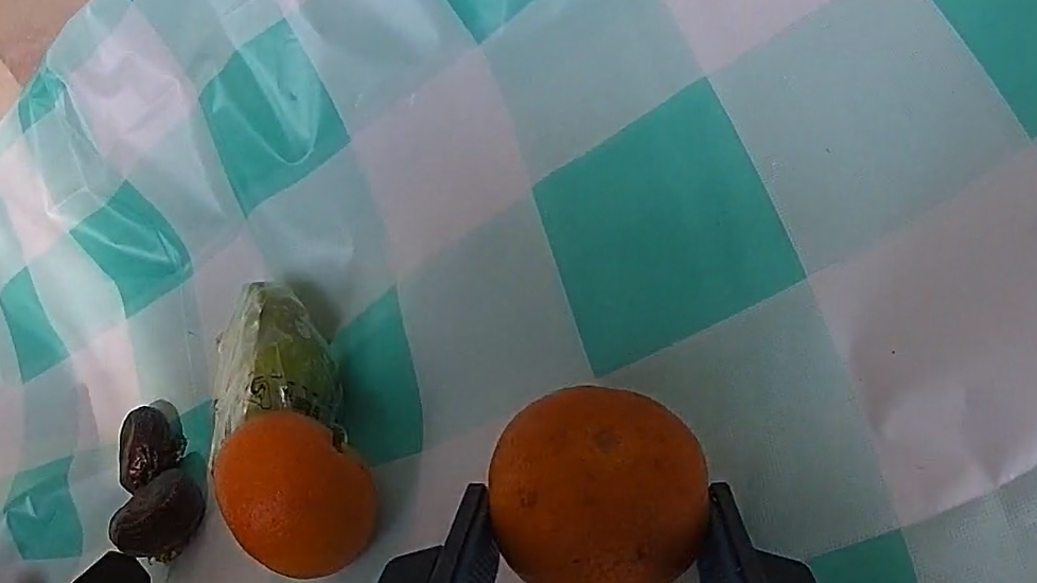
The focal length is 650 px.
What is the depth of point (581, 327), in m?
0.160
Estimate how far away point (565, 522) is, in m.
0.101
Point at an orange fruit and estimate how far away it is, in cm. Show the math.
Position in the image: (600, 480)
Edges: (489, 498), (707, 498)
Size in pixels = 707 - 489 = 218 px
Real size: about 3.7 cm
Distance from the camera = focal length * real size / size in pixels = 650 * 3.7 / 218 = 11.0 cm
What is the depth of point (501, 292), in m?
0.175
